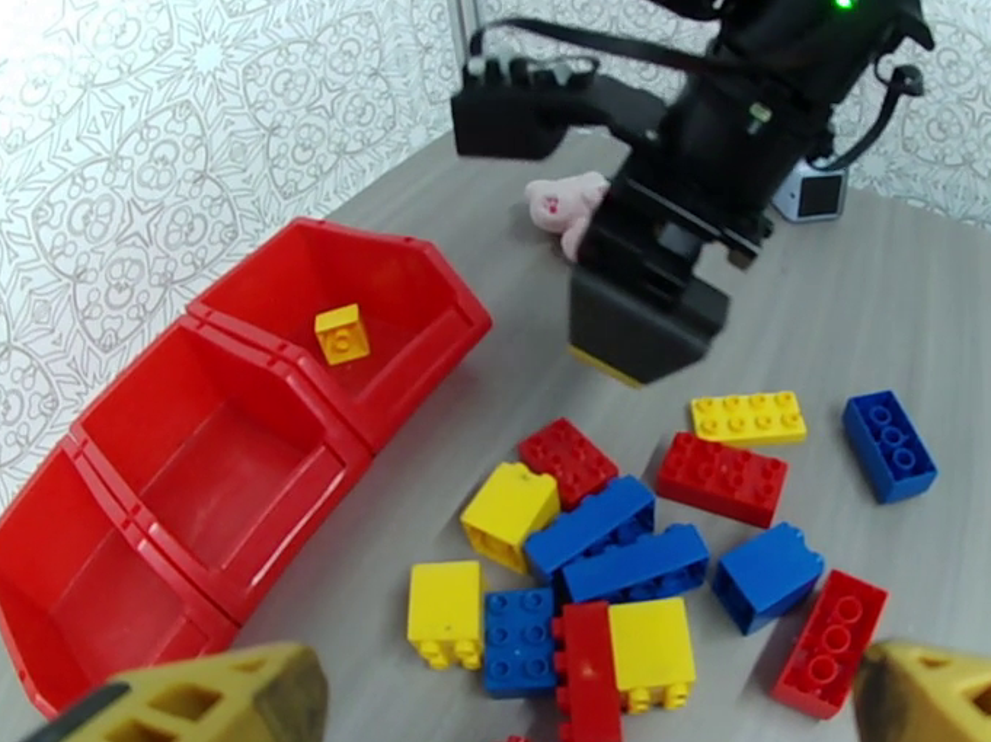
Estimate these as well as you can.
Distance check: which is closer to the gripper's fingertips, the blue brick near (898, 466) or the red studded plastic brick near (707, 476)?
red studded plastic brick

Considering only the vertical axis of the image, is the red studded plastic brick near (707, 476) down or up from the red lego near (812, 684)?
up

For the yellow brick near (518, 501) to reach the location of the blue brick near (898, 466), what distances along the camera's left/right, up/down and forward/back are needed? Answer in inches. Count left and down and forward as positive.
(-7.9, -0.5, +0.1)

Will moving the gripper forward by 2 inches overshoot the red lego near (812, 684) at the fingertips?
no

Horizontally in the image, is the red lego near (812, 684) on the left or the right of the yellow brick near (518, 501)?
right

